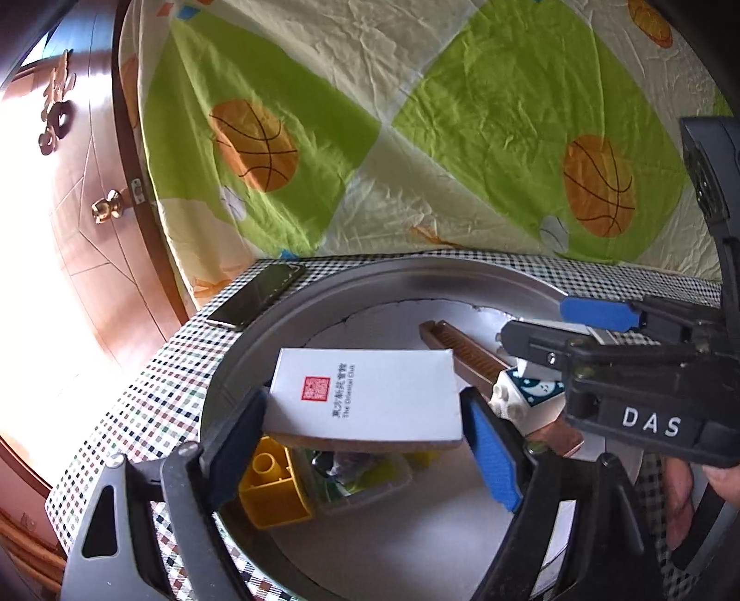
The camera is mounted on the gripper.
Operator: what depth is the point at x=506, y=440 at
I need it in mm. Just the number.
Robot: 72
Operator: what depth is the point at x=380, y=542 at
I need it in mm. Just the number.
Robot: 117
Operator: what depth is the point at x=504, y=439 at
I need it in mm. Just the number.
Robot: 72
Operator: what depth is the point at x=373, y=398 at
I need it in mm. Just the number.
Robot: 101
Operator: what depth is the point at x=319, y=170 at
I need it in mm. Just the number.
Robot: 360
